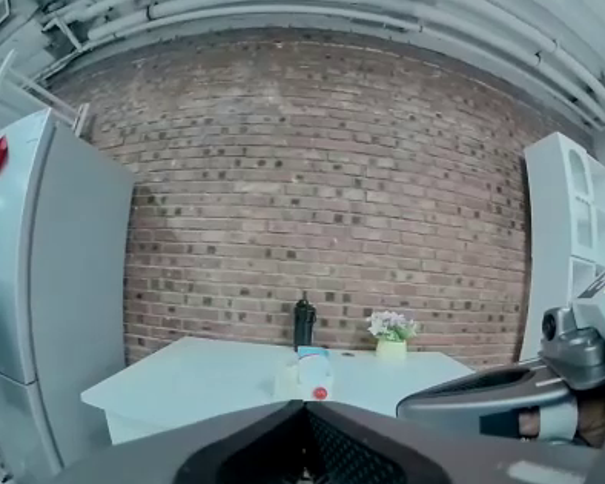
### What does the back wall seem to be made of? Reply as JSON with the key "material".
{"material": "brick"}

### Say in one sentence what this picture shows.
A wide-angle view shows a white table with a few items on it, including a potted plant with flowers, in front of a brick wall.

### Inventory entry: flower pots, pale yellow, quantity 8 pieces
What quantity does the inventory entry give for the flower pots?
8 pieces

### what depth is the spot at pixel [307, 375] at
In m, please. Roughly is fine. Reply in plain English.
0.46 m from the camera.

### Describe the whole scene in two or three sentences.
A white table stands against a brick wall, with a tall black object, a small white and blue item with a red spot, and flowers in a pale pot on it. A large refrigerator-like appliance is on the left and a white cabinet is on the right. Pipes run along the top, and parts of grey and black robotic equipment show in the foreground.

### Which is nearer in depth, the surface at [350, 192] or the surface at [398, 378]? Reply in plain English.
The surface at [398, 378] is nearer.

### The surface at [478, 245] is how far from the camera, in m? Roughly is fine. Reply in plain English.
Close to 1.03 m.

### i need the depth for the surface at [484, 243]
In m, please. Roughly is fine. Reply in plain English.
I'd say 1.03 m.

